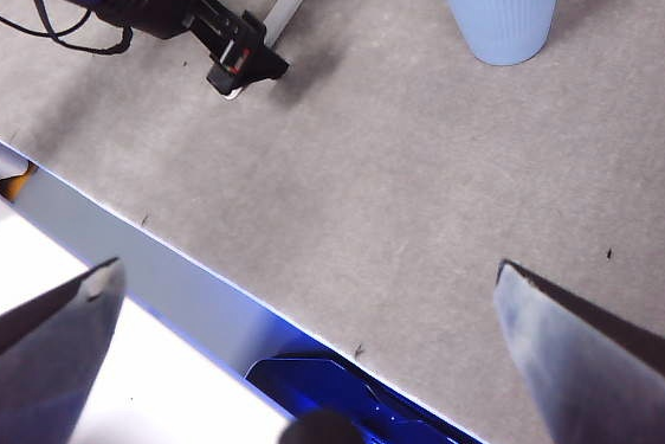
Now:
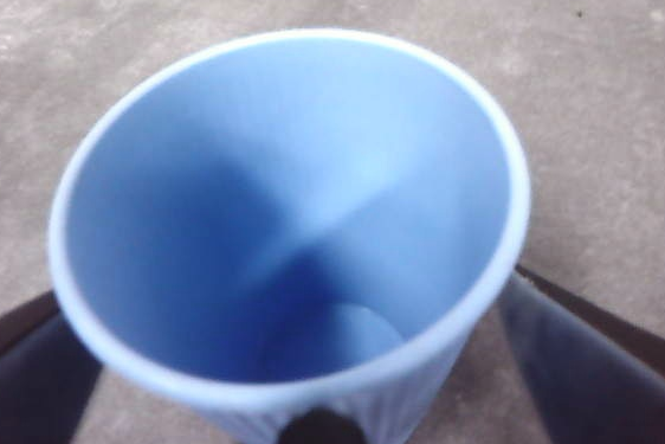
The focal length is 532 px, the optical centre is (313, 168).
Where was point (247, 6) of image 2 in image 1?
out of view
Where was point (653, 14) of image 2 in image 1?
out of view
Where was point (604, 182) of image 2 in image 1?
out of view
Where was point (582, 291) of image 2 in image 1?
out of view
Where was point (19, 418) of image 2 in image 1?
on the gripper
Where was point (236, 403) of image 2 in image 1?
out of view
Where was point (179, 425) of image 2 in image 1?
[439, 58]
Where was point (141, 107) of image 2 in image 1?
out of view
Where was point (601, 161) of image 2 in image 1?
out of view
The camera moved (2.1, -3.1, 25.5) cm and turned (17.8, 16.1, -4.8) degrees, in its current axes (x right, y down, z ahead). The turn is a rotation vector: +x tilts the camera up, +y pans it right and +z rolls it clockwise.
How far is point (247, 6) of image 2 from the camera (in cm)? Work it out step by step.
In image 1: out of view, so can't triangulate
Estimated depth ≈ 32.9 cm
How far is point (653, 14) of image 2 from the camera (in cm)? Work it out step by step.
In image 1: out of view, so can't triangulate
Estimated depth ≈ 27.8 cm
